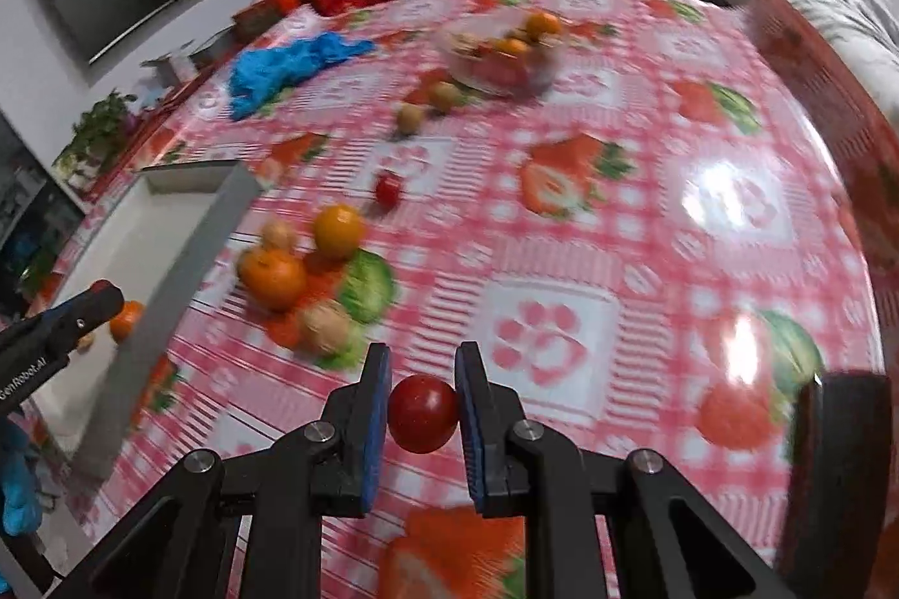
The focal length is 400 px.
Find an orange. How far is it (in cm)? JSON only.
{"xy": [339, 227], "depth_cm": 24.0}
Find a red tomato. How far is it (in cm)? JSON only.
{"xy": [421, 405], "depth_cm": 10.0}
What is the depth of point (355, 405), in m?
0.084
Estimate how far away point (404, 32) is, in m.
0.489
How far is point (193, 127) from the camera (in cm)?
47.4
